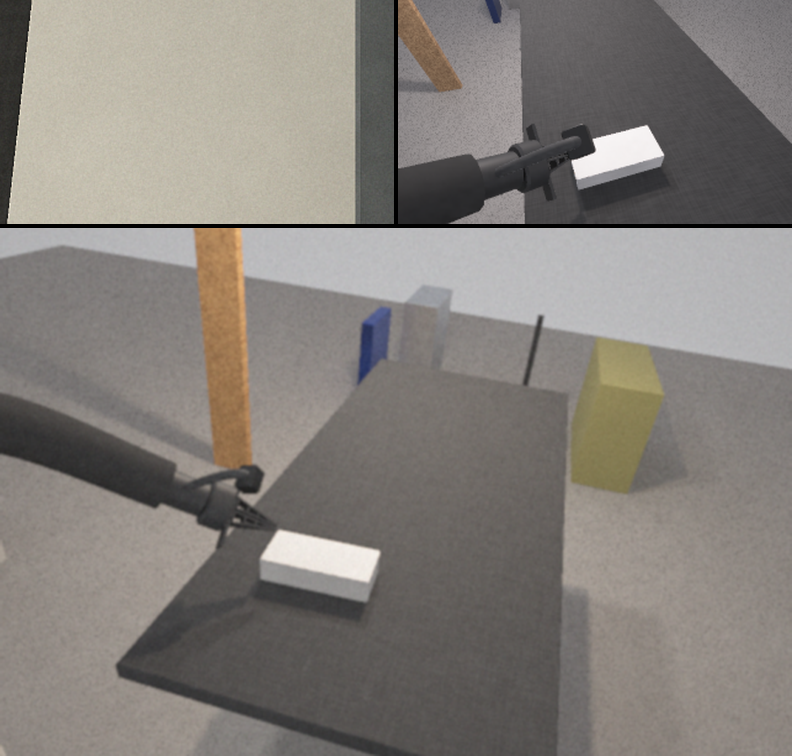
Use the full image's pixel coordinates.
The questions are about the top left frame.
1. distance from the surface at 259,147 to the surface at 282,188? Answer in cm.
1.0cm
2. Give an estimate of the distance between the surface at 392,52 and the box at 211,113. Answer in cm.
5.3cm
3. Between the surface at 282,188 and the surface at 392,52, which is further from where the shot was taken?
The surface at 392,52
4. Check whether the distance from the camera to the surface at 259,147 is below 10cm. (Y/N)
N
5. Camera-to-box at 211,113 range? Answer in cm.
19.0cm
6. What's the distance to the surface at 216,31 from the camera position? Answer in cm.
19.5cm
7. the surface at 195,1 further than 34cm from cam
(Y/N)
N
